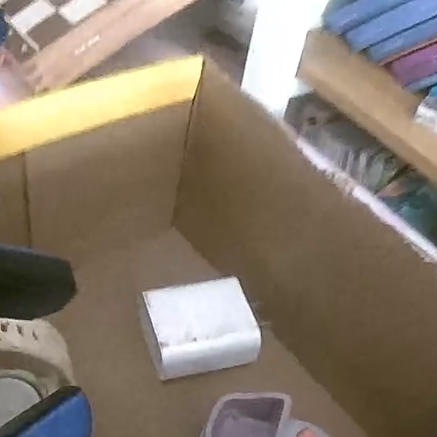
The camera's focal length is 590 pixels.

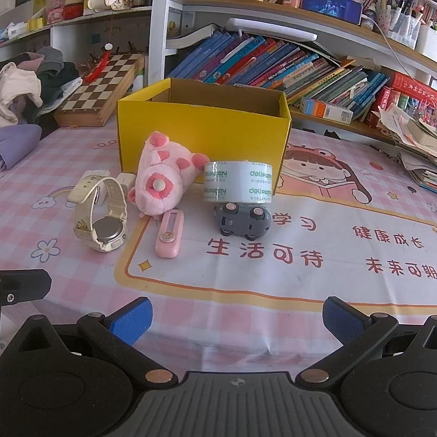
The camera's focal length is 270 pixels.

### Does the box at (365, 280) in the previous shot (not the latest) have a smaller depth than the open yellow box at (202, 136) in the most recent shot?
yes

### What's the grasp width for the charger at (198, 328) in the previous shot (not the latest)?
approximately 55 mm

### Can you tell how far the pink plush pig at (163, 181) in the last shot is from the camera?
approximately 282 mm

